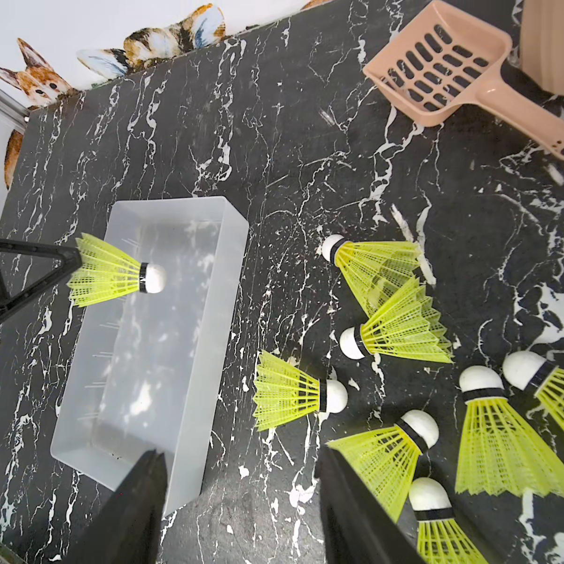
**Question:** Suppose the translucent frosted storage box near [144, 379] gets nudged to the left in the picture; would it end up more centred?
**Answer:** No

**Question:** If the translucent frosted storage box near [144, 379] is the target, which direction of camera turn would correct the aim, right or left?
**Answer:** Left

